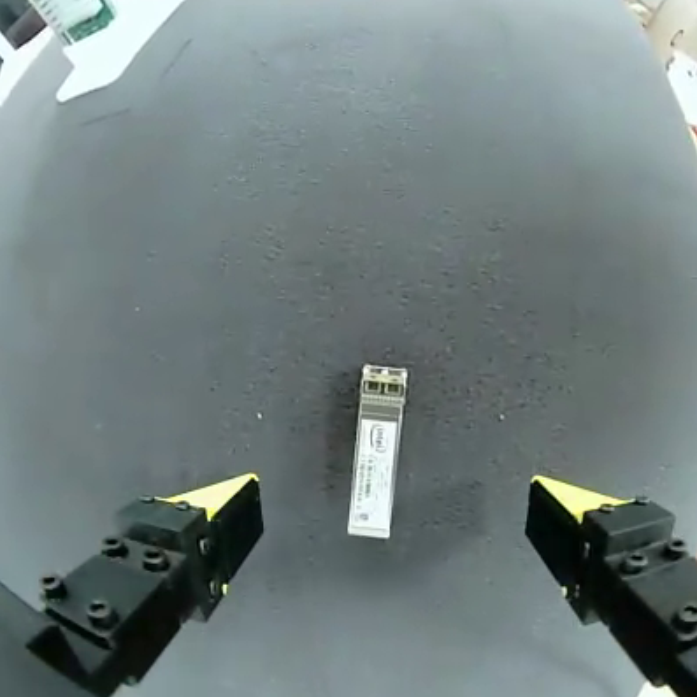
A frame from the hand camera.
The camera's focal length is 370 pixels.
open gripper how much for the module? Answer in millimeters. 13 millimetres
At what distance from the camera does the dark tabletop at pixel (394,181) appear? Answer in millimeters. 130 millimetres
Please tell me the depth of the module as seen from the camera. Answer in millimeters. 110 millimetres
